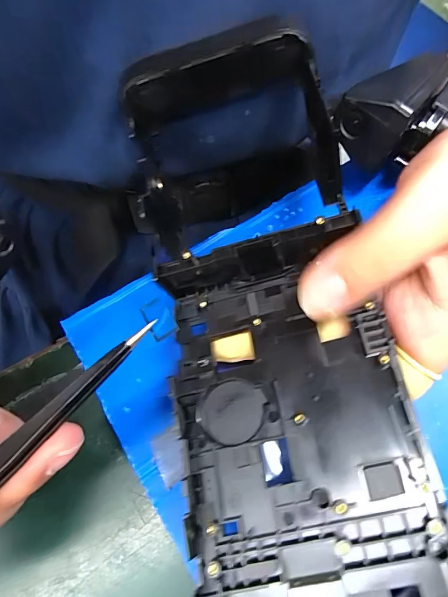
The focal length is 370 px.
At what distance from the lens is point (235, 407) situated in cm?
12.6

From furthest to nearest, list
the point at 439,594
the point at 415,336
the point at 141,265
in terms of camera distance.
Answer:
the point at 141,265, the point at 415,336, the point at 439,594

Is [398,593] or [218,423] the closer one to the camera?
[398,593]

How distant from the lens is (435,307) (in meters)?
0.110

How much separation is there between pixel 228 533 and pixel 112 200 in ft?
0.691

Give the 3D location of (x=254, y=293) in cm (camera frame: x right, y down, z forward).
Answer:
(1.3, -0.1, 13.9)

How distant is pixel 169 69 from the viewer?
138 millimetres

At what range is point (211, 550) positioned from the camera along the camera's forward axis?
0.356 ft

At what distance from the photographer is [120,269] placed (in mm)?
268

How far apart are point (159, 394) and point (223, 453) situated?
4.0 centimetres

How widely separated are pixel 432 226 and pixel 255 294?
0.216 feet

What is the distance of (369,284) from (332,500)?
0.066 metres

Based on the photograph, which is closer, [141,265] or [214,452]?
[214,452]

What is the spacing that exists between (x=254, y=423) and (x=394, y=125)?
129 mm

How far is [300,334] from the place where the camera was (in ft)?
0.420

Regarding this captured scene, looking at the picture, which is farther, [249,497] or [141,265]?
[141,265]

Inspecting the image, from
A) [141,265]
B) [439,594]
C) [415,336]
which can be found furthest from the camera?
[141,265]

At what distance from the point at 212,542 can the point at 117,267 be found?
196 mm

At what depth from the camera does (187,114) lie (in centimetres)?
15.8

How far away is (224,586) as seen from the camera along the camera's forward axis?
0.340 feet

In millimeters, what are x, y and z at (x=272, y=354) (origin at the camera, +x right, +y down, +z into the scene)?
(19, 20, 128)

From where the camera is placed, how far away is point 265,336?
0.132m

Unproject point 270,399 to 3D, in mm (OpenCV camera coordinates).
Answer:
(17, 35, 123)
